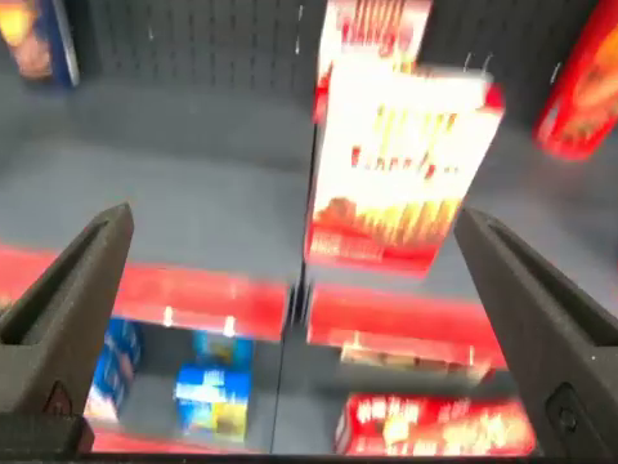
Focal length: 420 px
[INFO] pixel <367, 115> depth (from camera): 0.265 m
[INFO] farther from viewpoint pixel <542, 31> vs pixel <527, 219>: pixel <542, 31>
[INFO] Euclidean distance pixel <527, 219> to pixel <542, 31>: 0.265 m
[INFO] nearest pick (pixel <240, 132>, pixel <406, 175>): pixel <406, 175>
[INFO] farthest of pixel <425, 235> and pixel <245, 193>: pixel <245, 193>
